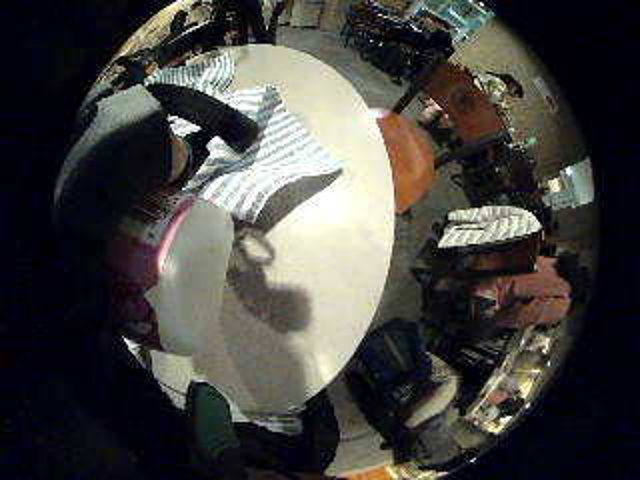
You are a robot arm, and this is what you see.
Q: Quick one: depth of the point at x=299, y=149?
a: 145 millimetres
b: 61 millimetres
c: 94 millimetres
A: a: 145 millimetres
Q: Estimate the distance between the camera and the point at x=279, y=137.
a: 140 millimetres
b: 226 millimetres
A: a: 140 millimetres
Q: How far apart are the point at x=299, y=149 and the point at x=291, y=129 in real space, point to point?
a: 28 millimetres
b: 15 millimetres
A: a: 28 millimetres
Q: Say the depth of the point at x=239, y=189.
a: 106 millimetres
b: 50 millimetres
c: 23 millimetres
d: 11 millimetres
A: a: 106 millimetres
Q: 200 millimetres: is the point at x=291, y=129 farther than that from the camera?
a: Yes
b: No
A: b: No
